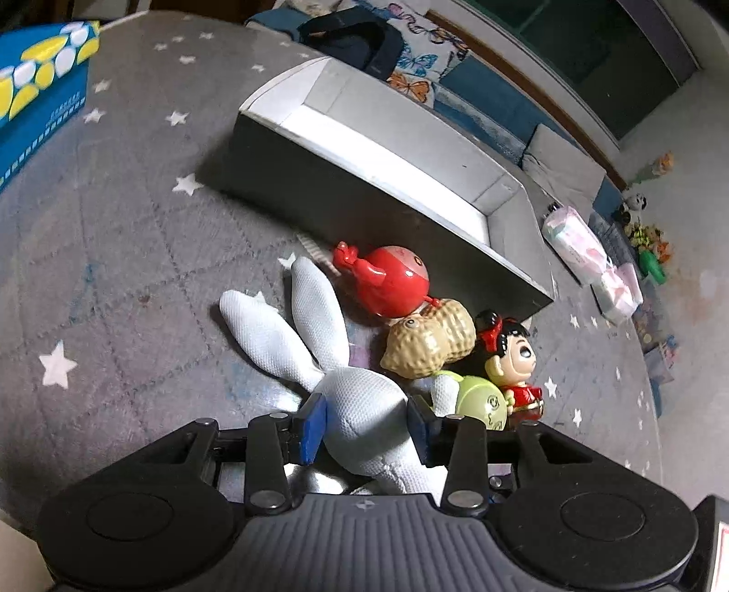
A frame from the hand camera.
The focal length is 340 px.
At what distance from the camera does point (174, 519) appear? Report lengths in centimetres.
5 cm from the camera.
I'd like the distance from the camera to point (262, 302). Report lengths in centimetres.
Roughly 20 cm.
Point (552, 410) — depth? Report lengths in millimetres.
It's about 298 mm away.
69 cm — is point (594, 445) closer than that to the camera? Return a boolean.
True
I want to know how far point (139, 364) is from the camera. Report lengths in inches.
About 6 in from the camera.
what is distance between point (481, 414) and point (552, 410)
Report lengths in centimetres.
Roughly 17 cm.
